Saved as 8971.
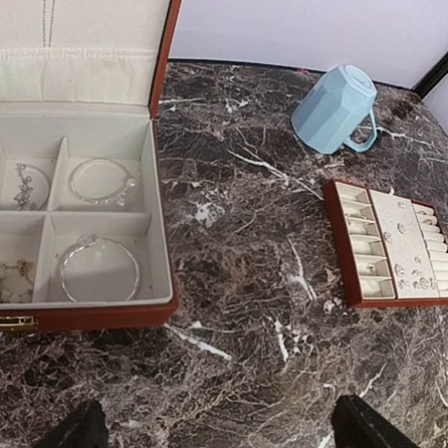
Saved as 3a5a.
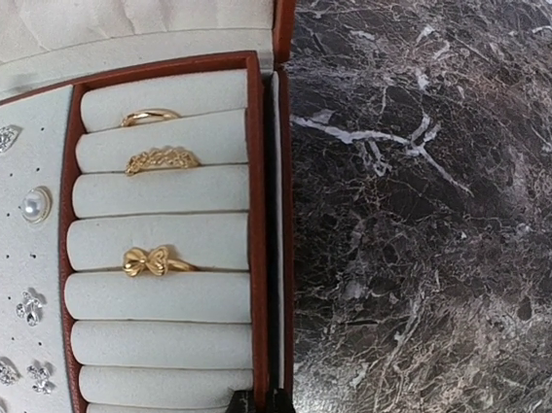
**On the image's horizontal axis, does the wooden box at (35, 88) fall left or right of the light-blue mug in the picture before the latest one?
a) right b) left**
b

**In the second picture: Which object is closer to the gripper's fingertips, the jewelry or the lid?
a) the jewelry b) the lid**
a

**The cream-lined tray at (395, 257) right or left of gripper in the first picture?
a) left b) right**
b

